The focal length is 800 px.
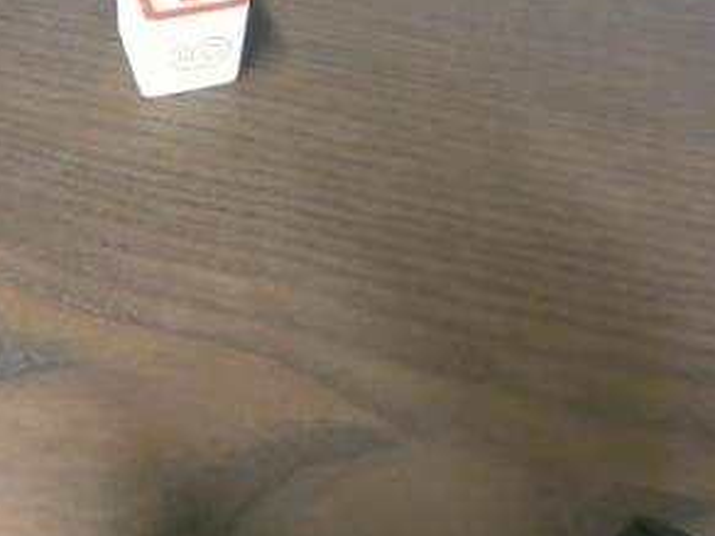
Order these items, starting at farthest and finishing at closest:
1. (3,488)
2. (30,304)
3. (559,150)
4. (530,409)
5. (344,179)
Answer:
(559,150) > (344,179) > (530,409) > (30,304) > (3,488)

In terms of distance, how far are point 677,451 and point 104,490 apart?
14.1 centimetres

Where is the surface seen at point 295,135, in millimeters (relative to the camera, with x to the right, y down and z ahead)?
(-19, -38, 231)

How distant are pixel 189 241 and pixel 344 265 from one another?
0.136 feet

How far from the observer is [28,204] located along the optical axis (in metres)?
0.200

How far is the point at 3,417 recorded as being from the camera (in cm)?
17.3

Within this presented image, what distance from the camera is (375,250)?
0.219 metres

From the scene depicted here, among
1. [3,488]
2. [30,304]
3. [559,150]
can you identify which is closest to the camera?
[3,488]

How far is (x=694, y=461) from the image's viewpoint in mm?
212

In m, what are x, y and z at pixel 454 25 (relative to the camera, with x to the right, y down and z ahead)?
(0.030, -0.078, 0.267)

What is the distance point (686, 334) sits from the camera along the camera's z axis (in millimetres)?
230

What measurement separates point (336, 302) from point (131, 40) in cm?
9.3

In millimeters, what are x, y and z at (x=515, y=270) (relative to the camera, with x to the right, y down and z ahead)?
(41, 1, 227)

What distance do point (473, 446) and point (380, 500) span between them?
0.091 ft

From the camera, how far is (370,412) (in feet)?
0.646

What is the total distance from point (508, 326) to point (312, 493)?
0.070 m

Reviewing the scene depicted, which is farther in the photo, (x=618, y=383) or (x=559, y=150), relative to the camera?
(x=559, y=150)

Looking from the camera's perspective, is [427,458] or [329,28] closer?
[427,458]

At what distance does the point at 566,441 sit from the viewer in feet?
0.677

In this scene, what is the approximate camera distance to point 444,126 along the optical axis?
24.6 centimetres

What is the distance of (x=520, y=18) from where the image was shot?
275 millimetres

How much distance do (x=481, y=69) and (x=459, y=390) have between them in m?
0.108

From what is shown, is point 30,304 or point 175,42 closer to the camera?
point 30,304
